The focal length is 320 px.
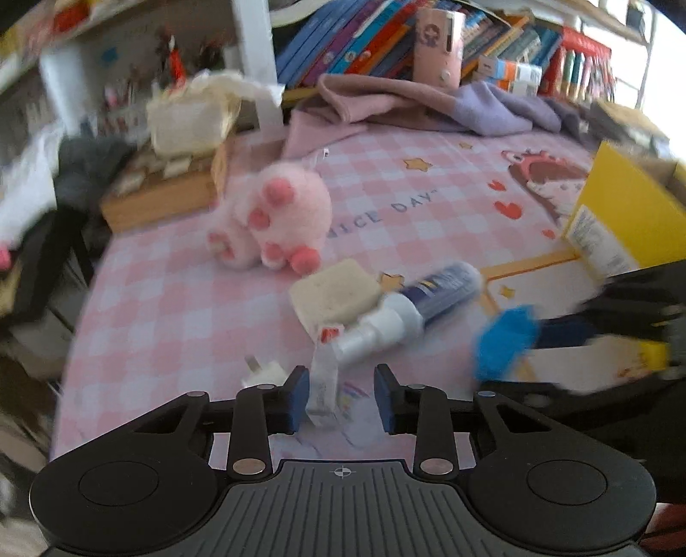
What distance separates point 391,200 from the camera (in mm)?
313

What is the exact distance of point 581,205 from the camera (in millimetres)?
238

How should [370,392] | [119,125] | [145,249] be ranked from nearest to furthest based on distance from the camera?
1. [370,392]
2. [145,249]
3. [119,125]

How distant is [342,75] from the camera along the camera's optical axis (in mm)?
386

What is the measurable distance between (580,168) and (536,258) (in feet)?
0.981

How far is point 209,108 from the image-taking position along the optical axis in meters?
0.274

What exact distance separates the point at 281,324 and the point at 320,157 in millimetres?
246

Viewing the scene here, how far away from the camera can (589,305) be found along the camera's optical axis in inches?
5.20

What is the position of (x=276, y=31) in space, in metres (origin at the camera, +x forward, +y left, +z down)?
(0.401, 0.118, -0.454)

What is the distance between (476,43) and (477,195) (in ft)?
1.343

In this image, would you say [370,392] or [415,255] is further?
[415,255]

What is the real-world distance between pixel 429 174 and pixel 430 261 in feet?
0.476

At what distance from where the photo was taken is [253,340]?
218 millimetres

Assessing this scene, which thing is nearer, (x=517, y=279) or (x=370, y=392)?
(x=370, y=392)

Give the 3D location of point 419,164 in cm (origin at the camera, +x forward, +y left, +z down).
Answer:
(36.1, -9.0, -16.1)

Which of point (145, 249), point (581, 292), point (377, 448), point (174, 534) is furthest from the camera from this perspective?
point (145, 249)

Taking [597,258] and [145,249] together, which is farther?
[145,249]

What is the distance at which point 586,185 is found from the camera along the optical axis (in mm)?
224

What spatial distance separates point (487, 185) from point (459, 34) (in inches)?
11.84

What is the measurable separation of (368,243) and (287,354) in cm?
12.2

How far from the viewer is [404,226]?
0.287 meters

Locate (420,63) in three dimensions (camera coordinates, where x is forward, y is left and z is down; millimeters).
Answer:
(430, -128, -397)

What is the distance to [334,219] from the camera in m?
0.297
